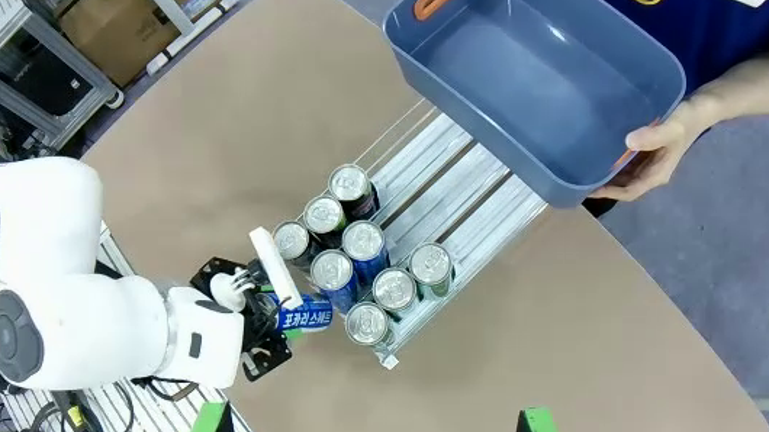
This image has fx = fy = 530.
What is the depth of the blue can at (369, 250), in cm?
64.8
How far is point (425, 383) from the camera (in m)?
0.729
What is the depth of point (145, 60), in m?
1.935
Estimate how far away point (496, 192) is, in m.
0.758
